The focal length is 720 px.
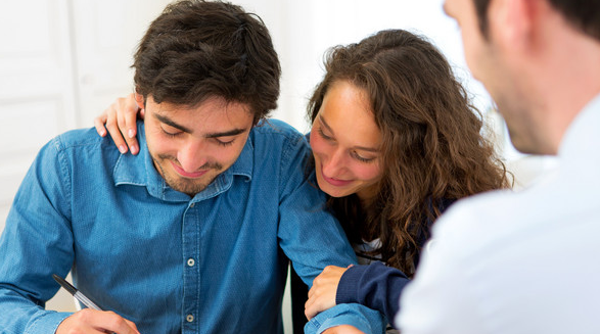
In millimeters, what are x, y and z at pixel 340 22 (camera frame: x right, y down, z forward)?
(228, -802, 4002)

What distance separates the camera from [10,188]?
3.42 meters

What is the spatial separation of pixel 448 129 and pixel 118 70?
9.01ft

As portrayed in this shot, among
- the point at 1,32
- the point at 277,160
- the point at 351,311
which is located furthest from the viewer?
the point at 1,32

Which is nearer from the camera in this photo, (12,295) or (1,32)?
(12,295)

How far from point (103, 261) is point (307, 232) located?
43 cm

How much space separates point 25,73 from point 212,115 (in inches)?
94.7

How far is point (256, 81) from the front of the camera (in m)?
1.43

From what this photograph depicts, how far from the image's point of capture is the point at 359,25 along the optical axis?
394cm

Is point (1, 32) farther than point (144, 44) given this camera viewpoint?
Yes

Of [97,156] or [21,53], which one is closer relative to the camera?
[97,156]

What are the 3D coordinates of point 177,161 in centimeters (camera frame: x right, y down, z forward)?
(-25, -1, 146)

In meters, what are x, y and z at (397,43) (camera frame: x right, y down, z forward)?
(0.22, -0.28, 1.65)

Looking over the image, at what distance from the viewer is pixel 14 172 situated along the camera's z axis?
3415 mm

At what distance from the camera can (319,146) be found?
157 cm

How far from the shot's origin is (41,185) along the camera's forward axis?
4.88 ft

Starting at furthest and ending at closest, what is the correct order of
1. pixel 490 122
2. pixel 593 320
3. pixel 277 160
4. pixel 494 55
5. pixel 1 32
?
pixel 1 32 > pixel 490 122 > pixel 277 160 > pixel 494 55 > pixel 593 320

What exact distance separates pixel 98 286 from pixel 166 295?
0.14m

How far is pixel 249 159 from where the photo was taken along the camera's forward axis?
1.60 metres

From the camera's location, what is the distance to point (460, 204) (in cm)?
67

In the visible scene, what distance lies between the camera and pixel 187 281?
5.08 ft

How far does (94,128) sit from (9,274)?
0.35 meters

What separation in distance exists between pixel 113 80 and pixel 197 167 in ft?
8.78
